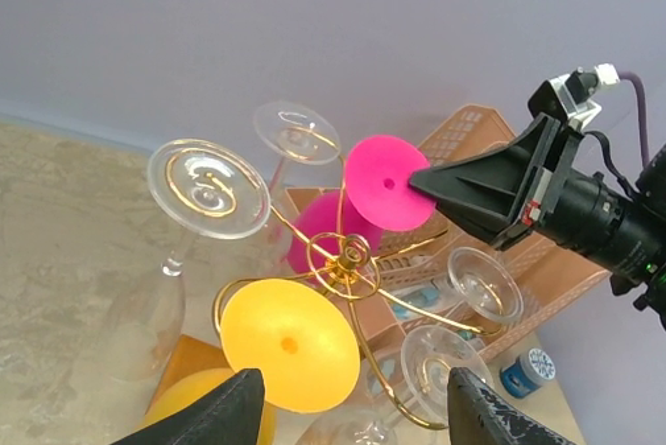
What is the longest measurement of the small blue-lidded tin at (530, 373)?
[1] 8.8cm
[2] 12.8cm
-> 1
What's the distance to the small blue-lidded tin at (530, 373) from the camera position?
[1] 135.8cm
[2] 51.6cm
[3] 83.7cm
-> 3
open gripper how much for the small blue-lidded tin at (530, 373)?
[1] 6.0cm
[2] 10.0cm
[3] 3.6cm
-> 1
